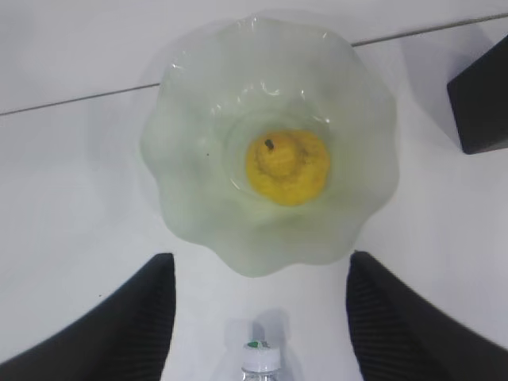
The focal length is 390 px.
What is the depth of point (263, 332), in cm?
35.9
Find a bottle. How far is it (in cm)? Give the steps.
Location: (262, 359)
Endpoints: (244, 360), (280, 360)
Size in pixels = 280 - 244 = 36 px
Real size ~ 3.1 cm
Distance from the camera = focal length * real size / size in pixels = 390 * 3.1 / 36 = 33.6 cm
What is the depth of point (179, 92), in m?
0.35
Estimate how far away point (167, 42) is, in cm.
40.1
